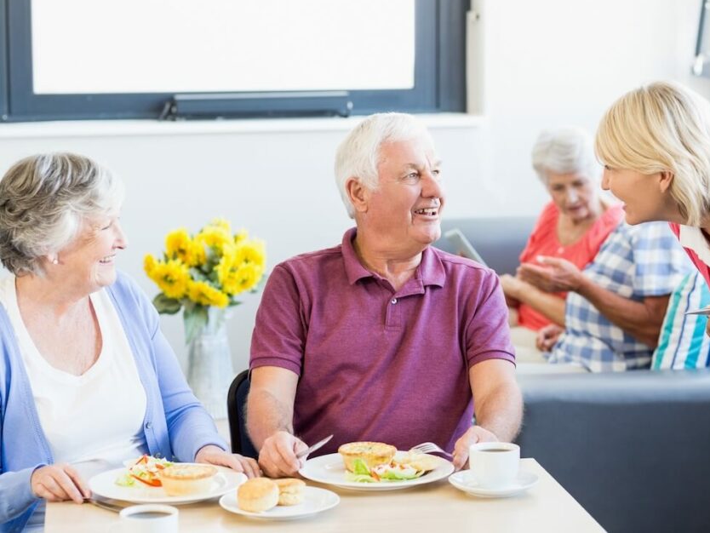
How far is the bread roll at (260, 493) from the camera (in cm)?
366.7
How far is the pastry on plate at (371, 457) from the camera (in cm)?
384.6
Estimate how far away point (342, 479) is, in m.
3.837
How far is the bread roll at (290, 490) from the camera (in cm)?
370.9
